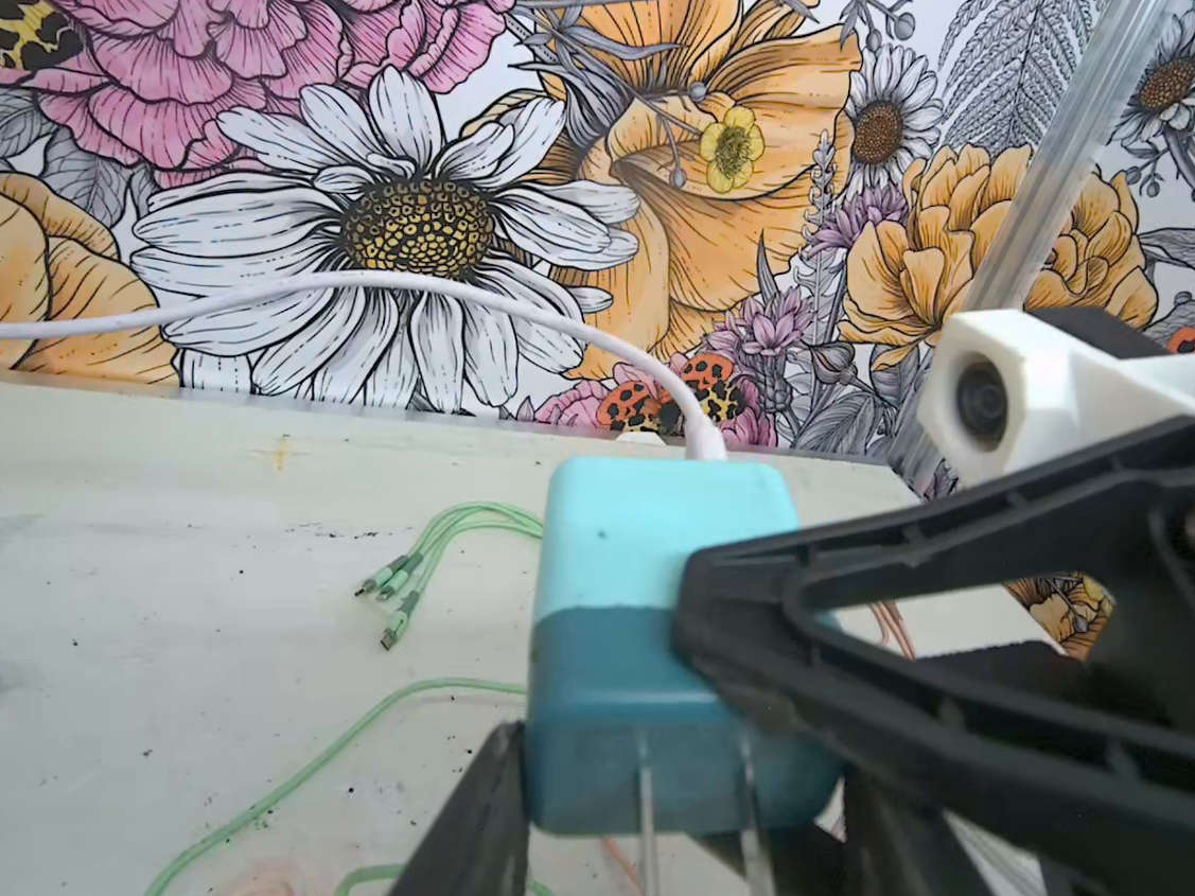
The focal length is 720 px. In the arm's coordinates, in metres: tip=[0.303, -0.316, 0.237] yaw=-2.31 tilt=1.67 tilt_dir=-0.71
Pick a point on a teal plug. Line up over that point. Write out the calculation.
Teal plug: at (663, 608)
Spot straight below the gripper: (681, 772)
Offset right in the picture ≈ -0.010 m
Offset up in the picture ≈ 0.006 m
Picture right, in the arm's axes = (cos(yaw), sin(yaw)) = (cos(-2.31), sin(-2.31)) = (-0.674, -0.739)
Picture up, in the arm's axes = (-sin(yaw), cos(yaw)) = (0.739, -0.674)
Move = offset right × picture right + offset up × picture up = -0.010 × (-0.674, -0.739) + 0.006 × (0.739, -0.674) = (0.011, 0.003) m
Goal = tip + move = (0.303, -0.316) + (0.011, 0.003) = (0.314, -0.313) m
Length of the move = √(0.011² + 0.003²) = 0.011 m
Already lined up (within 0.02 m)? 0.011 < 0.02, so yes
